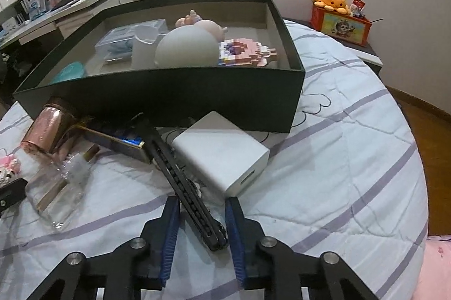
nearest to cam (the white charger block at pixel [222, 154]|the box at pixel [349, 28]) ... The white charger block
the white charger block at pixel [222, 154] breadth ... 5.2 cm
direct distance the white charger block at pixel [222, 154]–the box at pixel [349, 28] ... 120.4 cm
